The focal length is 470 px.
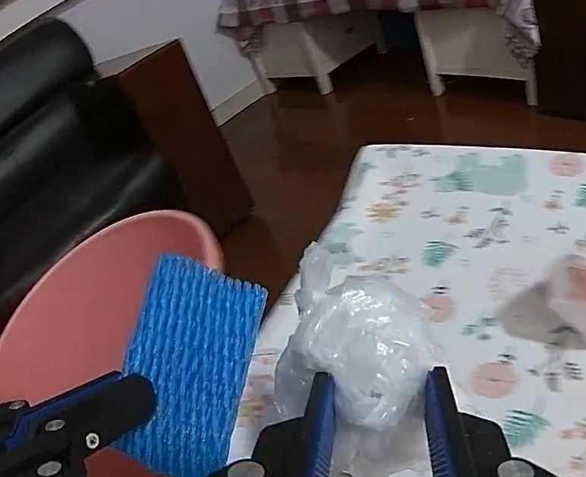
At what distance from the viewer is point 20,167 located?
1230 millimetres

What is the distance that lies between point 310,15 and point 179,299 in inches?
65.54

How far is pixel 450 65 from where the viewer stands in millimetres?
1429

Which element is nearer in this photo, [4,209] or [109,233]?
[109,233]

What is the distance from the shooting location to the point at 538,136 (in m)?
1.157

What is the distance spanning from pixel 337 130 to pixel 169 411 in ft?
4.948

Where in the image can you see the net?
(191, 364)

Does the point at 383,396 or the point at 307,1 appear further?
the point at 307,1

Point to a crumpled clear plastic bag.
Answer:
(355, 349)

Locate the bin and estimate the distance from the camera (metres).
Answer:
(73, 296), 0.403 metres

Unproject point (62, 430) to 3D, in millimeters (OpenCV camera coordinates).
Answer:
(-71, 54, 119)

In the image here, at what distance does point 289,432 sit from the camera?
9.5 cm

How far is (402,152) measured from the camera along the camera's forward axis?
0.364 meters

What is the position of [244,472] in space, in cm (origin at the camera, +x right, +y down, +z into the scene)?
(-1.0, 4.2, 7.9)

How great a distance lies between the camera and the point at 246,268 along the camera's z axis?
118.8cm

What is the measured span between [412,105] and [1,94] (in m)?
1.371

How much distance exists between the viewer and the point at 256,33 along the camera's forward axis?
190.4 centimetres

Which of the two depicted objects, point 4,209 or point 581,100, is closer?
point 581,100

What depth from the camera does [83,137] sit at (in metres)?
1.332

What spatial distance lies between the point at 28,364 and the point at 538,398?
38.9 cm
